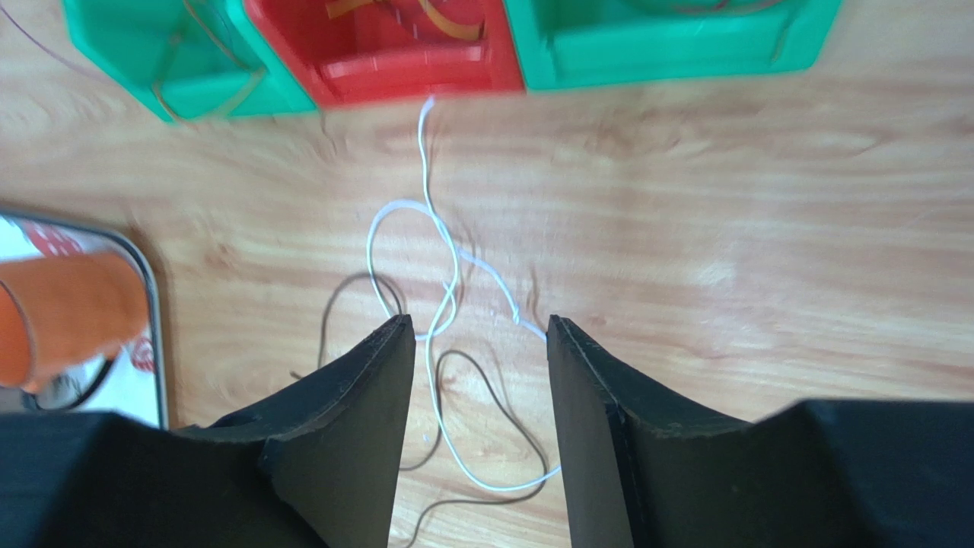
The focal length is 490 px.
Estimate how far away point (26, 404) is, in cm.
36.0
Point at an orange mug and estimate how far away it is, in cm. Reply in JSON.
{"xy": [72, 295], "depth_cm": 34.6}
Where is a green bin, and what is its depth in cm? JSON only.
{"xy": [590, 43], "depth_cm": 20.7}
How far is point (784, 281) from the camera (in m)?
0.24
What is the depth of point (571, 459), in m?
0.11
